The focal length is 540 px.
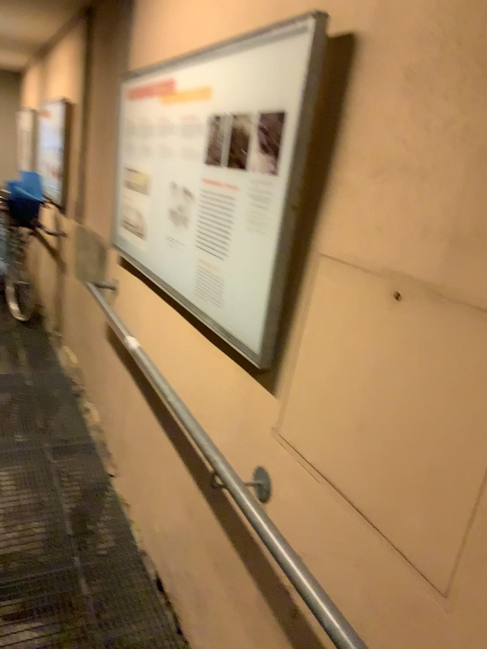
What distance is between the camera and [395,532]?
1.04 m

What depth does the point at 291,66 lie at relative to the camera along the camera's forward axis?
58.9 inches

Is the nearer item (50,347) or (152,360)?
(152,360)

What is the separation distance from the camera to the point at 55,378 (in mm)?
3826

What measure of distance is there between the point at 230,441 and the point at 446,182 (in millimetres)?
977

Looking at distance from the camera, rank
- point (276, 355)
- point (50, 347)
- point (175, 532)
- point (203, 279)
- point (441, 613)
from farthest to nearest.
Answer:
point (50, 347), point (175, 532), point (203, 279), point (276, 355), point (441, 613)

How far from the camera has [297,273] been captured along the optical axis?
1.47 meters

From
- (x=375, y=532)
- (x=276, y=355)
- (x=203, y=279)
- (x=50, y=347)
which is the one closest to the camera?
(x=375, y=532)

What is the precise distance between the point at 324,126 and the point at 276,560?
106 cm

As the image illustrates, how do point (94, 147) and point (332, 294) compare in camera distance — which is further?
point (94, 147)

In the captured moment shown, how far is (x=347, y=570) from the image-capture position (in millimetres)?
1200

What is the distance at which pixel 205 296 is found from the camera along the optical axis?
5.82ft

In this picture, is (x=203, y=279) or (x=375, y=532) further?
(x=203, y=279)

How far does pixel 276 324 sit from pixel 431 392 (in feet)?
1.97

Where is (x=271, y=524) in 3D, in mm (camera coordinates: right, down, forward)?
(77, 553, 1430)

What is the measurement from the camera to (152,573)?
2.14 m

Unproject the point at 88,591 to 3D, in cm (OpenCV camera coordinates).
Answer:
(-59, 104, 205)

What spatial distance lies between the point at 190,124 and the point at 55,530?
179 centimetres

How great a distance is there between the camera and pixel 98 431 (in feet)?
10.4

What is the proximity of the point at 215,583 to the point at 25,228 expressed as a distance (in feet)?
12.8

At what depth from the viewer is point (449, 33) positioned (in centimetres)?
98

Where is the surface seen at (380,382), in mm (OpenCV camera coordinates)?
(287, 136, 1118)

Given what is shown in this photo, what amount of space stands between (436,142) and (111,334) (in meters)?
2.15
